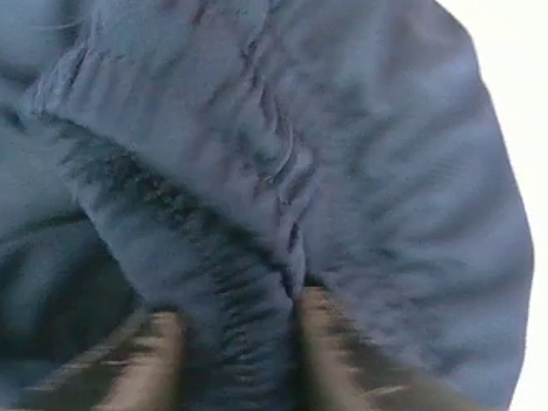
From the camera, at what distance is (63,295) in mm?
155

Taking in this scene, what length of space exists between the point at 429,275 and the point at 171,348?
7.7cm

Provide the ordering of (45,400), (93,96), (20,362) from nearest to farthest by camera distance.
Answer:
(45,400)
(93,96)
(20,362)

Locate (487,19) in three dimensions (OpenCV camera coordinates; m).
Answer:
(0.071, -0.062, 0.221)

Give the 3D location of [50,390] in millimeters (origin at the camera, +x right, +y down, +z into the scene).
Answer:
(-30, 25, 85)

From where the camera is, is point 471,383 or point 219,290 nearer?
point 219,290

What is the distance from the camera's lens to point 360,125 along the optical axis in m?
0.16

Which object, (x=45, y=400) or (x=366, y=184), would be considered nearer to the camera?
(x=45, y=400)

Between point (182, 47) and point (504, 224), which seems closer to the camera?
point (182, 47)

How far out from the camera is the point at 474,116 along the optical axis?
0.17 metres

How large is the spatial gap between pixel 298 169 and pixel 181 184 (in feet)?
0.10

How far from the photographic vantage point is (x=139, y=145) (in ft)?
0.41

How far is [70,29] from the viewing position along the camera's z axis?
0.15 meters

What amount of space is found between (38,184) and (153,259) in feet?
0.14

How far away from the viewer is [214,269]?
127mm

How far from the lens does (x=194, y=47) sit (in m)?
0.13

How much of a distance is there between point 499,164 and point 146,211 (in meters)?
0.10

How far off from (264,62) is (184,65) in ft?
0.07

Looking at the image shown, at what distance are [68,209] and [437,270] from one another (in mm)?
91

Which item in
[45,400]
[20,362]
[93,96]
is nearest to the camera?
[45,400]

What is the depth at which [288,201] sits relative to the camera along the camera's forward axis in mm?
139

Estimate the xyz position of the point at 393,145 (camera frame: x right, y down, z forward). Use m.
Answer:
(0.029, -0.015, 0.159)

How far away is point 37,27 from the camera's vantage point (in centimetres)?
15.0
